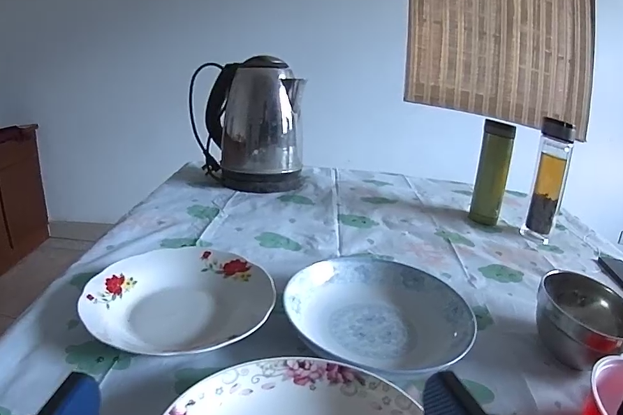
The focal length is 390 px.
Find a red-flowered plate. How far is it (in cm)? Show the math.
Pixel: (169, 301)
Opposite edges: (77, 309), (275, 294)
Size in pixels = √((275 - 77)² + (309 - 294)²) = 199 px
True size ≈ 17.7 cm
Depth = focal length × true size / size in pixels = 390 × 17.7 / 199 = 34.7 cm
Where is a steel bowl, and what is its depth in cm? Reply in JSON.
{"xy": [570, 329], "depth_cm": 26.0}
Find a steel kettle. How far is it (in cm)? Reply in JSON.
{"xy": [251, 120], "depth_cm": 66.7}
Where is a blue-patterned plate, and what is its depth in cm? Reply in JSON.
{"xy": [379, 315], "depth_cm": 35.9}
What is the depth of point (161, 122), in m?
1.966
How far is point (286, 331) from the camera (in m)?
0.341
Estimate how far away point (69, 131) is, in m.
2.066
